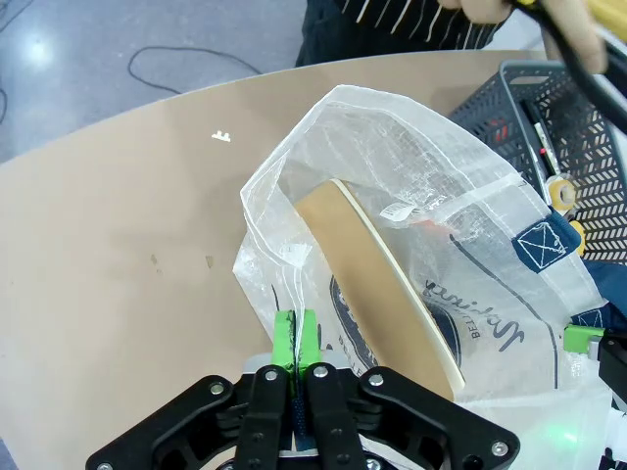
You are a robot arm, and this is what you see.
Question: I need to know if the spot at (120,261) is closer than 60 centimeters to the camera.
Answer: Yep

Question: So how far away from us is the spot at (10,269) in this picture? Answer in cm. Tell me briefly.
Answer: Looking through the camera, the spot at (10,269) is about 30.7 centimeters away.

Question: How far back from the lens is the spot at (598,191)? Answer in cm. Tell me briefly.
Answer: The spot at (598,191) is at a depth of 39.2 centimeters.

